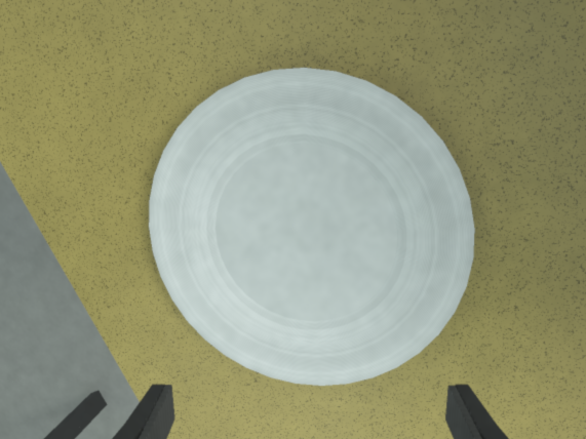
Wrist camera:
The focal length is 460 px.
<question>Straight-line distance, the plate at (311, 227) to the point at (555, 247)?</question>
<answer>188 mm</answer>
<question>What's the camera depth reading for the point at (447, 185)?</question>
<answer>338 mm</answer>
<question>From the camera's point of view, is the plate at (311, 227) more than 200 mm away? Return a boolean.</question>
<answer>true</answer>
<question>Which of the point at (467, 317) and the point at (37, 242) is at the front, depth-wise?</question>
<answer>the point at (467, 317)</answer>
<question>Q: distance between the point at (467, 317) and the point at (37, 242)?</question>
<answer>1601 mm</answer>
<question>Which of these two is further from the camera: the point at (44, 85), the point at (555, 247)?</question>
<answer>the point at (44, 85)</answer>
